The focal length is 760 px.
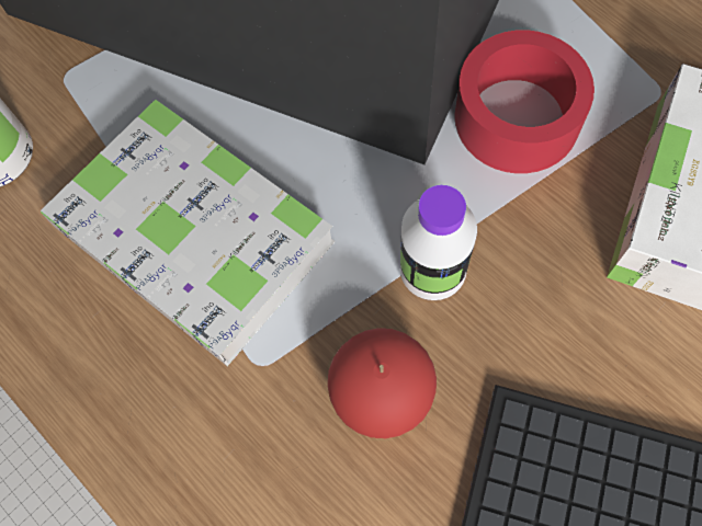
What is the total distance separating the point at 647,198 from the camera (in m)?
0.53

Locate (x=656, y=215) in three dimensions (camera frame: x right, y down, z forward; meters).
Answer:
(0.215, -0.034, 0.528)

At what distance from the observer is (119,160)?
59.5 cm

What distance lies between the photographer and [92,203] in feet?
1.91

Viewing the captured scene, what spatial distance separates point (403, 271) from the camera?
559mm

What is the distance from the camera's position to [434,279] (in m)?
0.53

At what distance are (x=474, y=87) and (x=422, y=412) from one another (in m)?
0.25

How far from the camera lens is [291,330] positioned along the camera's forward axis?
22.37 inches

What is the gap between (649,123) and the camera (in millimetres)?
621

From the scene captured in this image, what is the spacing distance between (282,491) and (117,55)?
398 millimetres

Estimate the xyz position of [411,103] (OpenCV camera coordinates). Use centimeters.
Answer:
(4.4, -11.4, 54.2)

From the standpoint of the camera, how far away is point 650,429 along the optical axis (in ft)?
1.70

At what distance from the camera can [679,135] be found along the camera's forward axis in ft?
1.81

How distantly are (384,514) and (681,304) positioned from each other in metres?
0.27

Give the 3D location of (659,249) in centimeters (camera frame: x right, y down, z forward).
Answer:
(21.3, -0.9, 51.8)

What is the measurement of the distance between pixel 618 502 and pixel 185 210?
1.208 ft

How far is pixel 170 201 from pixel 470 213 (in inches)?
8.98
